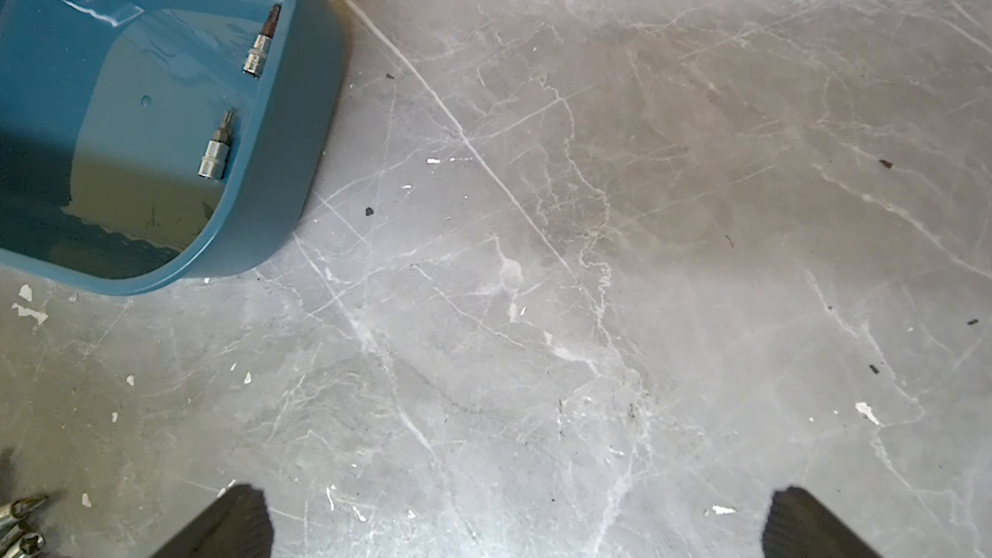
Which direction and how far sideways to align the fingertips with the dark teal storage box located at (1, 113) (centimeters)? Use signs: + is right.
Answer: -29.2
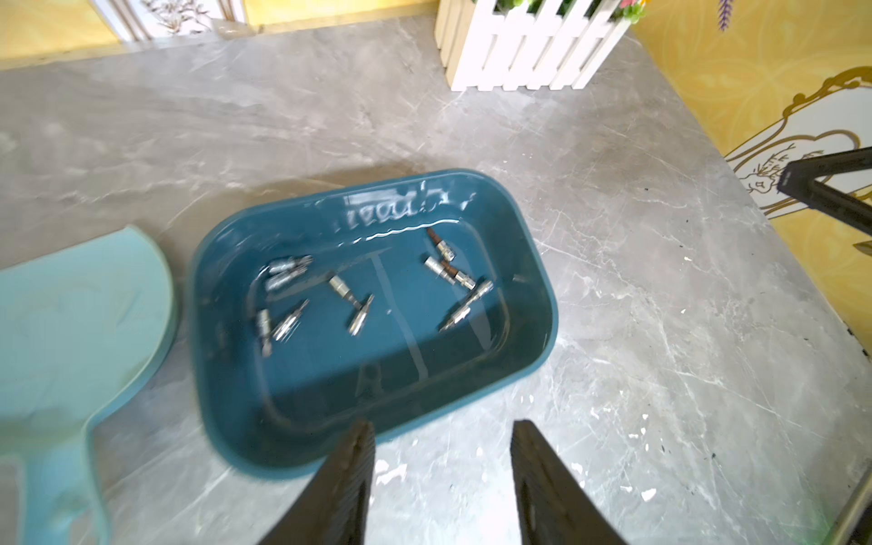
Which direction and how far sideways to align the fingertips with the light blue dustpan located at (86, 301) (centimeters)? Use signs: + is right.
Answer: -26.4
